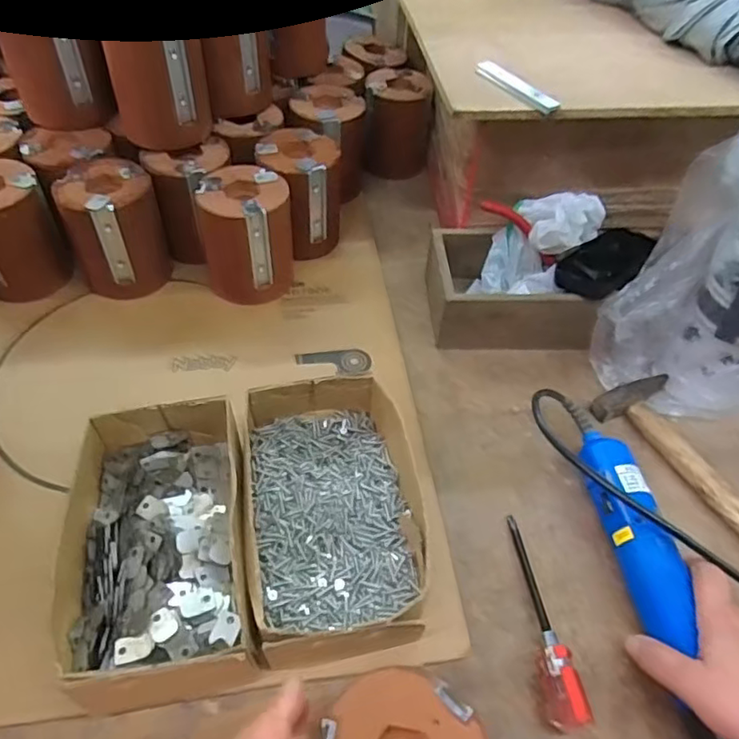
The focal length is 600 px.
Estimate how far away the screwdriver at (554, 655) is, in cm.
39.0
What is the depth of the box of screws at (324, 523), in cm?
40.0
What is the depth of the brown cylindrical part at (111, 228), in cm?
54.3
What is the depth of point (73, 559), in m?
0.349
